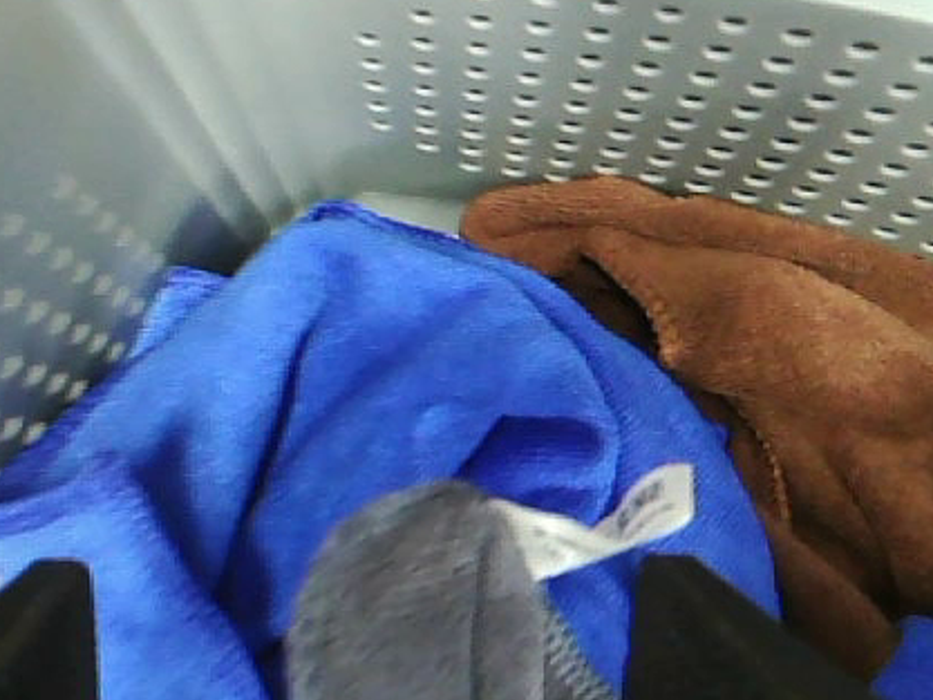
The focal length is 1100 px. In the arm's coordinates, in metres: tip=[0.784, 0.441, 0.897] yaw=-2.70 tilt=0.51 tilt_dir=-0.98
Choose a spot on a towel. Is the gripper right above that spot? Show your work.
Towel: pixel (419, 698)
Going straight down, the gripper lands at: (373, 604)
Offset right in the image ≈ 0.007 m
Offset up in the image ≈ -0.013 m
Image right, in the arm's axes = (cos(yaw), sin(yaw)) = (cos(-2.70), sin(-2.70)) = (-0.904, -0.427)
Image up, in the arm's axes = (-sin(yaw), cos(yaw)) = (0.427, -0.904)
Move = offset right * image right + offset up * image up = 0.007 * (-0.904, -0.427) + (-0.013) * (0.427, -0.904) = (-0.012, 0.009) m
Goal = tip + move = (0.784, 0.441) + (-0.012, 0.009) = (0.772, 0.450) m
Distance to move = sqrt((-0.012)^2 + 0.009^2) = 0.015 m
Lined up (within 0.02 m)? 0.015 < 0.02, so yes
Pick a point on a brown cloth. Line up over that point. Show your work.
Brown cloth: pixel (811, 352)
Going straight down, the gripper lands at: (373, 604)
Offset right in the image ≈ 0.090 m
Offset up in the image ≈ 0.048 m
Image right, in the arm's axes = (cos(yaw), sin(yaw)) = (cos(-2.70), sin(-2.70)) = (-0.904, -0.427)
Image up, in the arm's axes = (-sin(yaw), cos(yaw)) = (0.427, -0.904)
Move = offset right * image right + offset up * image up = 0.090 * (-0.904, -0.427) + 0.048 * (0.427, -0.904) = (-0.061, -0.082) m
Goal = tip + move = (0.784, 0.441) + (-0.061, -0.082) = (0.723, 0.359) m
Distance to move = sqrt((-0.061)^2 + (-0.082)^2) = 0.102 m
Lined up before the move (within 0.02 m)? 0.102 >= 0.02, so no
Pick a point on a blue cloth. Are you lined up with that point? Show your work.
Blue cloth: pixel (363, 374)
Going straight down, the gripper lands at: (373, 604)
Offset right in the image ≈ -0.005 m
Offset up in the image ≈ 0.039 m
Image right, in the arm's axes = (cos(yaw), sin(yaw)) = (cos(-2.70), sin(-2.70)) = (-0.904, -0.427)
Image up, in the arm's axes = (-sin(yaw), cos(yaw)) = (0.427, -0.904)
Move = offset right * image right + offset up * image up = -0.005 * (-0.904, -0.427) + 0.039 * (0.427, -0.904) = (0.021, -0.033) m
Goal = tip + move = (0.784, 0.441) + (0.021, -0.033) = (0.805, 0.408) m
Distance to move = sqrt(0.021^2 + (-0.033)^2) = 0.039 m
Lined up (within 0.02 m)? 0.039 >= 0.02, so no
